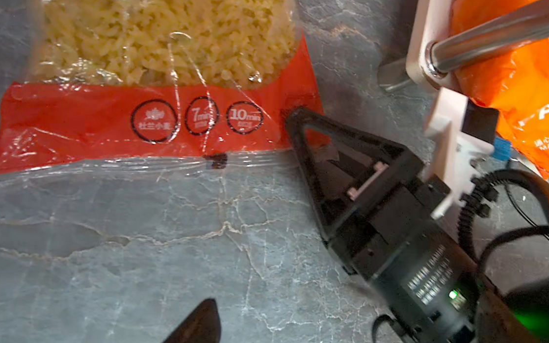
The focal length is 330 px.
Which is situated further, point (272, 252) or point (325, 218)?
point (272, 252)

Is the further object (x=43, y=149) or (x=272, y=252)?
(x=272, y=252)

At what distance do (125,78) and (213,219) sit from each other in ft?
0.316

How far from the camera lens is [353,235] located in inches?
7.26

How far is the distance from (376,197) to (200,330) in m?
0.116

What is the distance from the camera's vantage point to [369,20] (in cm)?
30.4

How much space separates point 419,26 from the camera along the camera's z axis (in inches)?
9.91

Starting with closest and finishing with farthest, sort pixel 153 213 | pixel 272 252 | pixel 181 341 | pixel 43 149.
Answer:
pixel 181 341 < pixel 43 149 < pixel 153 213 < pixel 272 252

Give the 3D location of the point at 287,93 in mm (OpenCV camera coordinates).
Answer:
(10, -51, 230)

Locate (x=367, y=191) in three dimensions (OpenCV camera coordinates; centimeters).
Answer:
(5.3, 1.0, 18.2)

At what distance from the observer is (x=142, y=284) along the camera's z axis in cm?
22.2

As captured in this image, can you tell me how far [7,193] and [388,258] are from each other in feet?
0.637

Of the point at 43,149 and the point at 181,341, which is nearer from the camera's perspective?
the point at 181,341

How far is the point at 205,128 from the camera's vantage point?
0.210 m

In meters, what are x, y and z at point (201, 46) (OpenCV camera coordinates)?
(-0.042, -0.071, 0.205)

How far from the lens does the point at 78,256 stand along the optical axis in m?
0.211

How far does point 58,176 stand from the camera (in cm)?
20.9

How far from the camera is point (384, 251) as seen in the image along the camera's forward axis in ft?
0.570

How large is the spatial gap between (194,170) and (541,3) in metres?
0.245

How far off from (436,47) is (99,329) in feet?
0.912

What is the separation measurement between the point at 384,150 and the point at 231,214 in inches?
4.45

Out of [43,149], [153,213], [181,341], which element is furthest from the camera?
[153,213]

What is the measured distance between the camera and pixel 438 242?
0.579ft
